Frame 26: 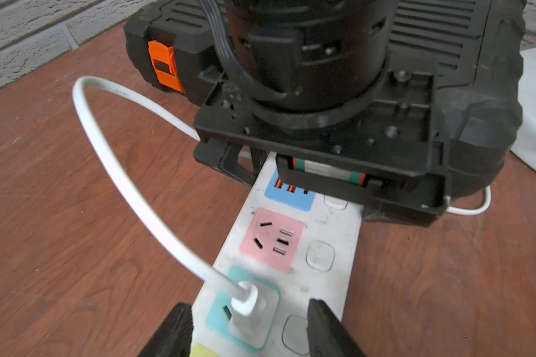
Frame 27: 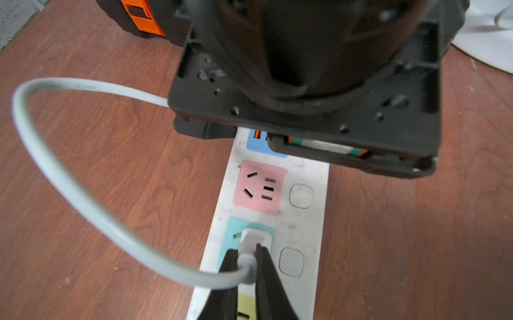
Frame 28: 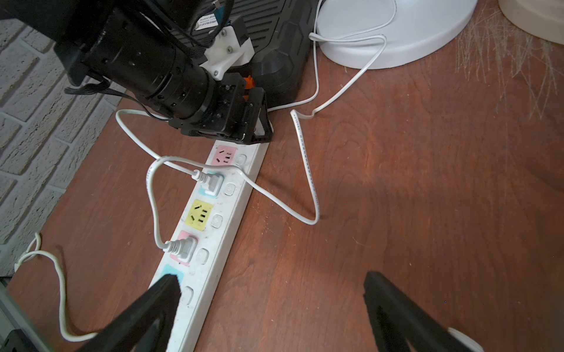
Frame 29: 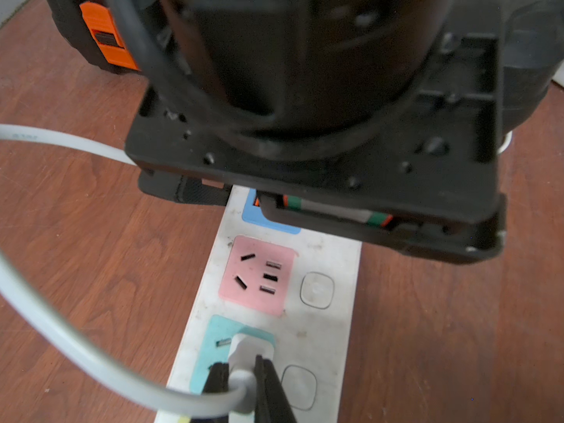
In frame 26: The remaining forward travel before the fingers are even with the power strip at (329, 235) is 5 centimeters.
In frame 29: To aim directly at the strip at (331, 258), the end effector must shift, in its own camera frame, up.
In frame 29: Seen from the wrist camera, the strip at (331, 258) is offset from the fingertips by 4 centimeters right.
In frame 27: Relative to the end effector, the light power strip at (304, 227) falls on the right.
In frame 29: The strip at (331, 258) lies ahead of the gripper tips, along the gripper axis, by 6 centimeters.
